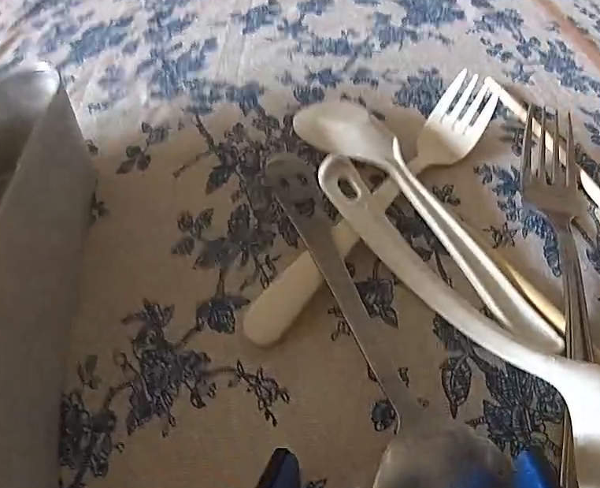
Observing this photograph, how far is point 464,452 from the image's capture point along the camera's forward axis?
0.334 ft

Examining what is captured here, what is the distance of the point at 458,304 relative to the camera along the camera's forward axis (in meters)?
0.149

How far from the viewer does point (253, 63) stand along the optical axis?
0.845ft

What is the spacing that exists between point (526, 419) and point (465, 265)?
5.6cm

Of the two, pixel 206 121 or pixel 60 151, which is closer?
pixel 60 151

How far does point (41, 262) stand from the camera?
5.64 inches

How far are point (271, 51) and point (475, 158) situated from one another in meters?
0.136

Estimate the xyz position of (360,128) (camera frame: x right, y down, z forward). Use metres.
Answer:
(0.022, -0.046, 0.189)

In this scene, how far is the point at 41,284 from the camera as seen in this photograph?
0.463ft

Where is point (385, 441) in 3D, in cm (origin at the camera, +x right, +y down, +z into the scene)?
(2.3, 5.6, 12.8)

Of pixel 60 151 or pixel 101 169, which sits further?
pixel 101 169

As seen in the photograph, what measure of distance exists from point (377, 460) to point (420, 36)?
24.9 cm

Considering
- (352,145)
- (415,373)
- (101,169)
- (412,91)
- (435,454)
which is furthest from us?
(412,91)

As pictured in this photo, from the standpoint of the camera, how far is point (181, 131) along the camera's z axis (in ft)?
0.728

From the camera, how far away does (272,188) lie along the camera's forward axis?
0.633 ft

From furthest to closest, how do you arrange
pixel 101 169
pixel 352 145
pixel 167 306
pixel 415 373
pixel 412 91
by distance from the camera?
pixel 412 91 > pixel 101 169 > pixel 352 145 > pixel 167 306 > pixel 415 373

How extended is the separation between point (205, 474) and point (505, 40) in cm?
29.8

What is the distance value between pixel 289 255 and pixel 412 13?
221mm

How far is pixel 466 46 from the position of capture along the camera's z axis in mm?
270

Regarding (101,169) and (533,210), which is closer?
(533,210)

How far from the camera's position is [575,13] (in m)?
0.330

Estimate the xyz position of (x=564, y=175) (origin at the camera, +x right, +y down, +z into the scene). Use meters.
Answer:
(0.116, -0.035, 0.193)

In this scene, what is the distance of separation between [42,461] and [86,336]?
1.93 inches
